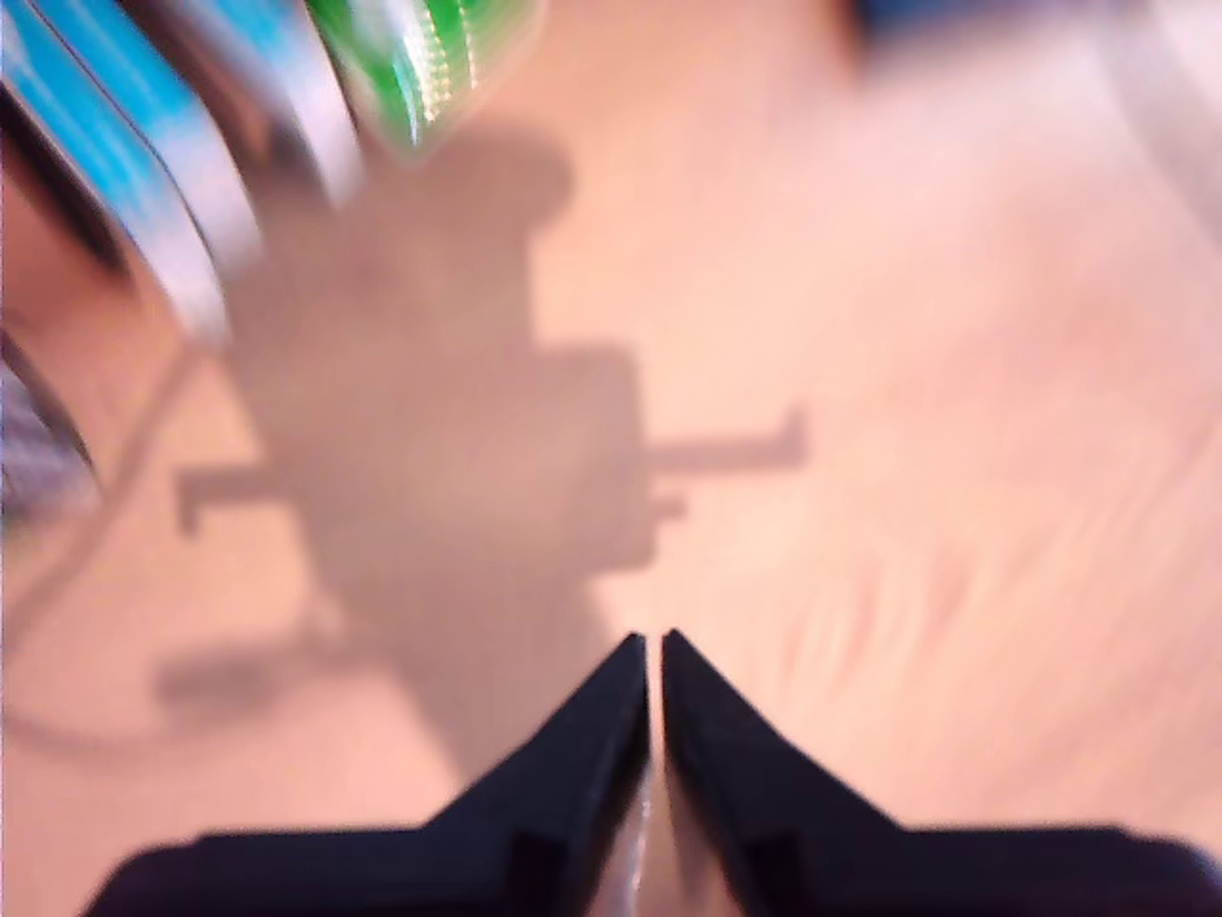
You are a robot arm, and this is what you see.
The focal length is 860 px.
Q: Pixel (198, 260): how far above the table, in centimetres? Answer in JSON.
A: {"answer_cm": 2.1}
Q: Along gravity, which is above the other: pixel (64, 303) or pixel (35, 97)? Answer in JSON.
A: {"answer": "pixel (35, 97)"}
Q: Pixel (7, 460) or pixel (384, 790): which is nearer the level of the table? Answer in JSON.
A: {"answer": "pixel (384, 790)"}
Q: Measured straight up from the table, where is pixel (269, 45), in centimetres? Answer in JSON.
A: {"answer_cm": 5.2}
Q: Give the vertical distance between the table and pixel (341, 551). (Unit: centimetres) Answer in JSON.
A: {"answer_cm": 0.0}
